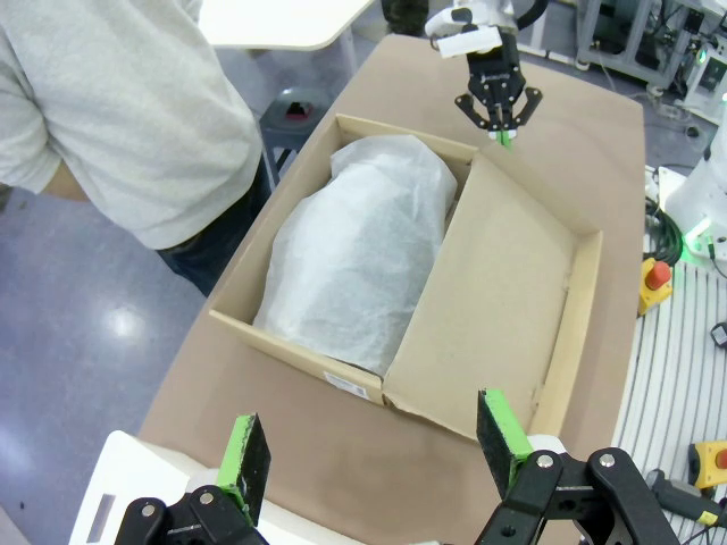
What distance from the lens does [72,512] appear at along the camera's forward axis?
1246mm

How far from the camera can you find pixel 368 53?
2148 mm

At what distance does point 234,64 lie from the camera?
230.3 centimetres

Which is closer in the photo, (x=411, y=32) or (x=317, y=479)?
(x=317, y=479)

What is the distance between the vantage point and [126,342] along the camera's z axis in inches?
60.53

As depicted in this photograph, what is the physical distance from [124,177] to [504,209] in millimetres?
511

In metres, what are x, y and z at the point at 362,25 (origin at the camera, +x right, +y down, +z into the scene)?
(-0.059, -1.776, 2.313)

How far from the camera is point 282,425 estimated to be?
495 mm

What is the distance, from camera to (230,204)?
681 millimetres

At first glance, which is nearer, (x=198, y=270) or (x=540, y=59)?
(x=198, y=270)

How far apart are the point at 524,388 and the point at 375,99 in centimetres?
57.9

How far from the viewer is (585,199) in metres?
0.593

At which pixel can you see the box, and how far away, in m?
(500,295), 0.449 m

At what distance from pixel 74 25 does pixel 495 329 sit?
600mm

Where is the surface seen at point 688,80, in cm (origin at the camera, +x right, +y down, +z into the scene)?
(190.9, -129.1, 168.9)

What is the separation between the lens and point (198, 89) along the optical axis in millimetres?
500

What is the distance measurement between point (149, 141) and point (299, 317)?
326 mm

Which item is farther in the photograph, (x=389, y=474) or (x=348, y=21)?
(x=348, y=21)
